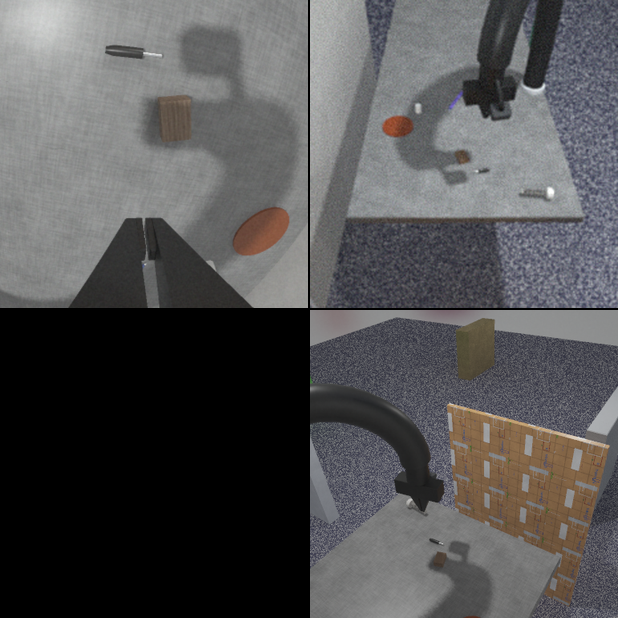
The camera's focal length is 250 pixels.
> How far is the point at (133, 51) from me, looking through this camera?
About 20.2 cm.
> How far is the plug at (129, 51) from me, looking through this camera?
About 20.1 cm.
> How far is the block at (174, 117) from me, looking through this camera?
About 22.8 cm.
